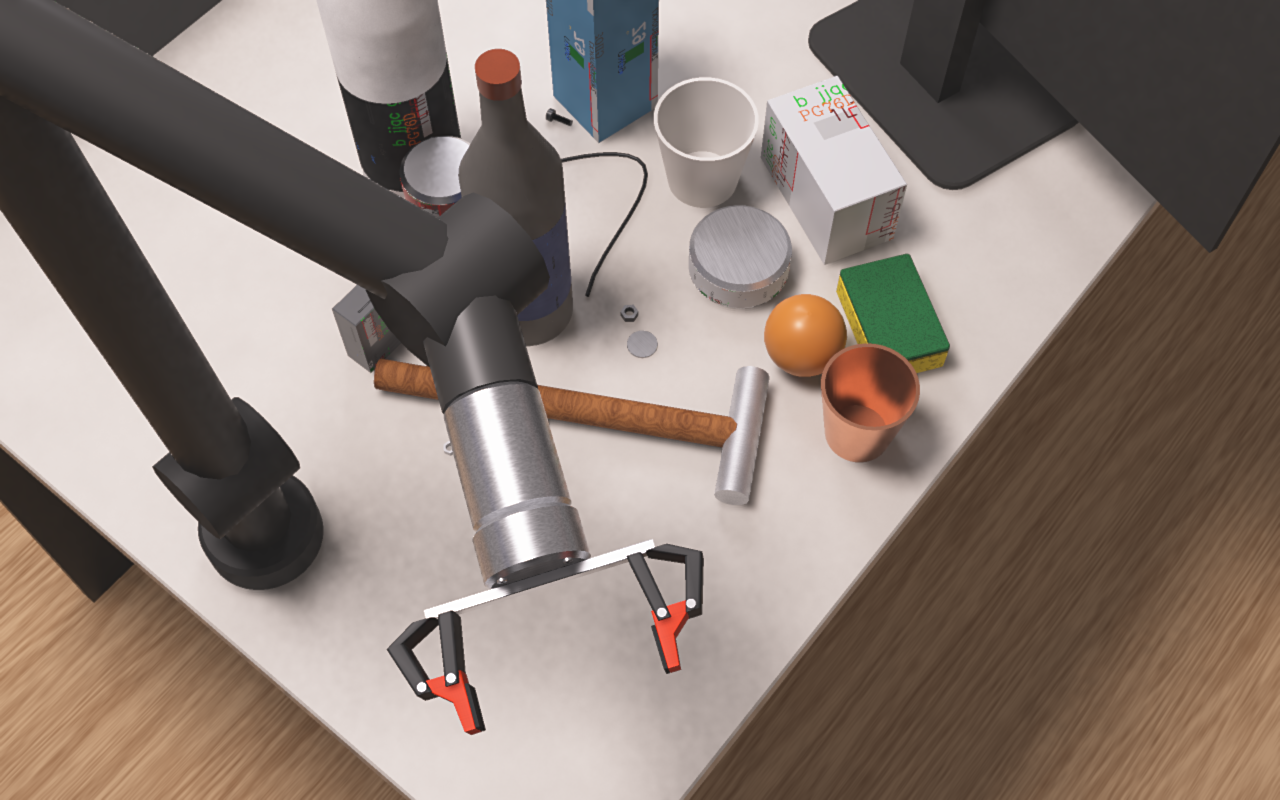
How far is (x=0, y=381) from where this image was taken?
1.224m

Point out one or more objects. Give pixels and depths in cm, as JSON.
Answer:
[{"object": "cup", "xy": [866, 400], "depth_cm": 120.2}]

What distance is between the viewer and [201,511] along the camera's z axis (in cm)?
101.0

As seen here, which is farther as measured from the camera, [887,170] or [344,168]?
[887,170]

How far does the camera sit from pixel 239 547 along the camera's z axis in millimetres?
1115

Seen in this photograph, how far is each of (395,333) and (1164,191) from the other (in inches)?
25.76

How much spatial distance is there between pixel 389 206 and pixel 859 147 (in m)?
0.563

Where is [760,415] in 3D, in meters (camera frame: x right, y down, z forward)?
(0.095, 0.012, 1.186)

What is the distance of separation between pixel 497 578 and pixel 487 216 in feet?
0.633

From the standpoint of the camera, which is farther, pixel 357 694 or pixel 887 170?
pixel 887 170

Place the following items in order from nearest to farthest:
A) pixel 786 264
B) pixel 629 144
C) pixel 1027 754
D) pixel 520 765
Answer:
pixel 520 765, pixel 786 264, pixel 629 144, pixel 1027 754

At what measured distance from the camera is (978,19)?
126.8 cm

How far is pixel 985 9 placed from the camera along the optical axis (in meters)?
1.259

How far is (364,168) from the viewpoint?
126.5 cm

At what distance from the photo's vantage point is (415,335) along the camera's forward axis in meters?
0.808

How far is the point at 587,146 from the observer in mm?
1336

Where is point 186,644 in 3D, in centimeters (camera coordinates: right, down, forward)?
(-55.0, 29.6, 182.9)

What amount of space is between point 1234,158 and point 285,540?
0.746 metres
